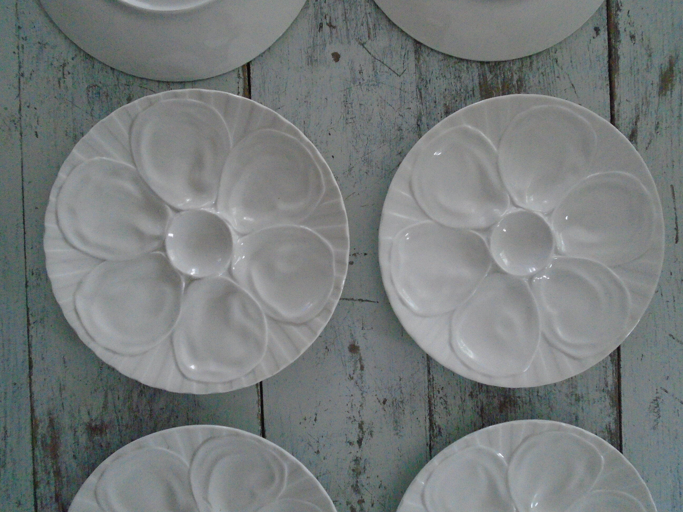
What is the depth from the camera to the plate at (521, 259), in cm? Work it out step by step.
Edges: (519, 95), (519, 388)
Real size across the line of sight ≈ 25.2 cm
Size in pixels = 388 - 95 = 293 px
Focal length ≈ 510 px
Distance = focal length * real size / size in pixels = 510 * 25.2 / 293 = 43.9 cm
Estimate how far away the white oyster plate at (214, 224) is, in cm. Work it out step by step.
Edges: (44, 241), (349, 241)
Real size across the line of sight ≈ 25.3 cm
Size in pixels = 349 - 44 = 305 px
Distance = focal length * real size / size in pixels = 510 * 25.3 / 305 = 42.3 cm
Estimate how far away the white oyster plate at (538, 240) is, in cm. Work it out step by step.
Edges: (516, 95), (516, 388)
Real size across the line of sight ≈ 25.2 cm
Size in pixels = 388 - 95 = 293 px
Distance = focal length * real size / size in pixels = 510 * 25.2 / 293 = 43.9 cm
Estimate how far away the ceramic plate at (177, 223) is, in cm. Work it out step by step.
Edges: (43, 241), (348, 241)
Real size across the line of sight ≈ 25.4 cm
Size in pixels = 348 - 43 = 305 px
Distance = focal length * real size / size in pixels = 510 * 25.4 / 305 = 42.5 cm
